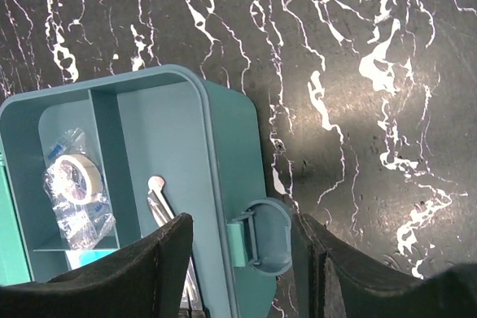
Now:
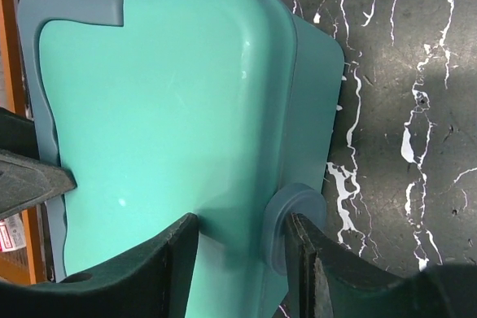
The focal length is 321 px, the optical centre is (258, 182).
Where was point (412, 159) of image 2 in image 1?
[284, 191]
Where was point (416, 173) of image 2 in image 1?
[290, 202]
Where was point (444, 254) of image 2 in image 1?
hidden
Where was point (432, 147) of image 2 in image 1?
[295, 179]
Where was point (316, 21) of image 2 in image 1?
hidden
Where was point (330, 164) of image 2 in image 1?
hidden
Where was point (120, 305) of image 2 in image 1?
on the gripper
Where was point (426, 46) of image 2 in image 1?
[272, 106]
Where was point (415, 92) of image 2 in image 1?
[272, 140]
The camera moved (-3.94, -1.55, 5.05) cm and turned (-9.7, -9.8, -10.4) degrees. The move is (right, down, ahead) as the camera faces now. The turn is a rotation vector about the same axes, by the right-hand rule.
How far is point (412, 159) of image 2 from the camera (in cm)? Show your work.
Match in image 1: (284, 191)
Lens distortion: small
With the camera's turn undone = (284, 191) rotated by (9.7, 9.8, 10.4) degrees = (344, 146)
Shift in x = 344 - 412 = -68 px
Pixels from centre = 344 - 258 = 86 px
Depth = (focal length * move right - pixels from centre * move ahead) / shift = (321 * (-3.94) - 86 * 5.05) / (-68) = (-1264.74 - 434.3) / (-68) = -1699.04 / (-68) = 25.0 cm
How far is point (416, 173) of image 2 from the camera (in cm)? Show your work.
Match in image 1: (290, 202)
Lens distortion: small
With the camera's turn undone = (290, 202) rotated by (9.7, 9.8, 10.4) degrees = (348, 158)
Shift in x = 348 - 416 = -68 px
Pixels from centre = 348 - 258 = 90 px
Depth = (focal length * move right - pixels from centre * move ahead) / shift = (321 * (-3.94) - 90 * 5.05) / (-68) = (-1264.74 - 454.5) / (-68) = -1719.24 / (-68) = 25.3 cm
